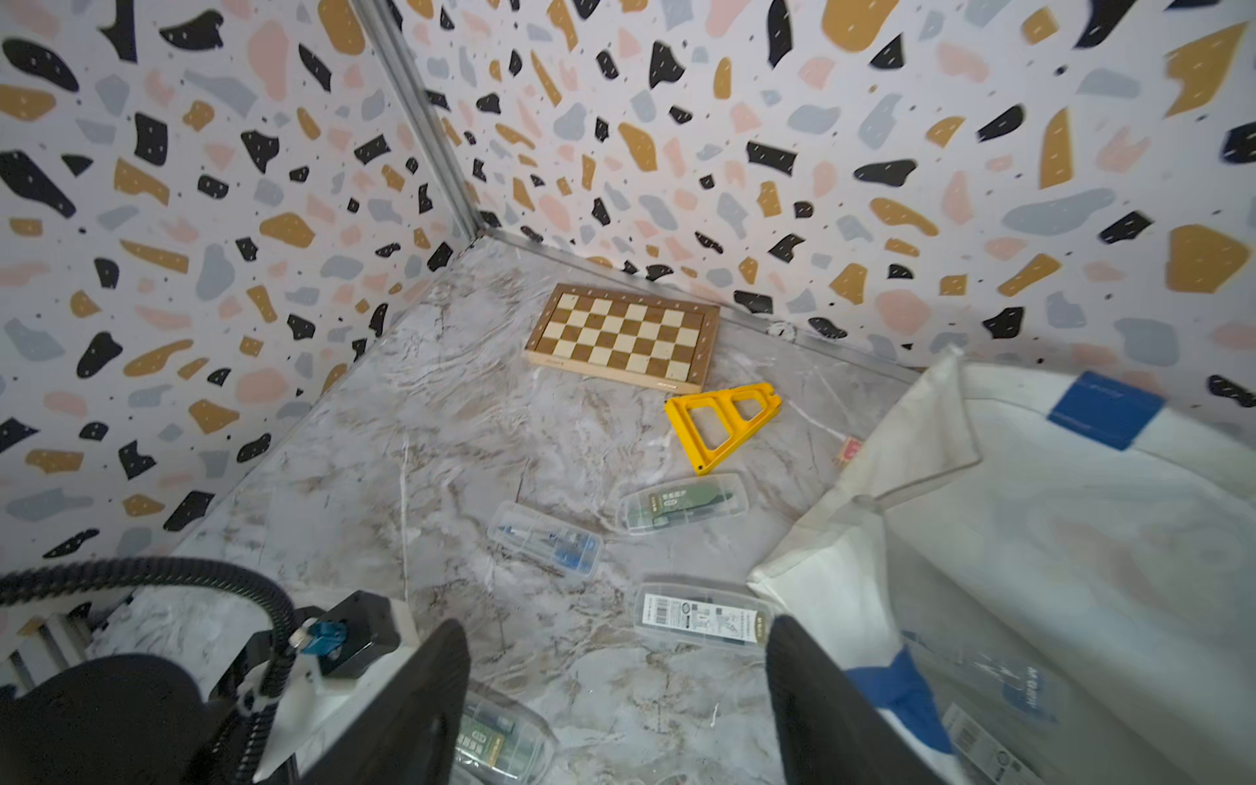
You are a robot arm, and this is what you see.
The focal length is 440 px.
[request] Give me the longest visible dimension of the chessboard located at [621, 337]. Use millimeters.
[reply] 241 mm
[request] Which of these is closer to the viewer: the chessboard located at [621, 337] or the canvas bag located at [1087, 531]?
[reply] the canvas bag
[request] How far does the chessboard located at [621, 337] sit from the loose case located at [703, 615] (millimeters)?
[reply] 315 mm
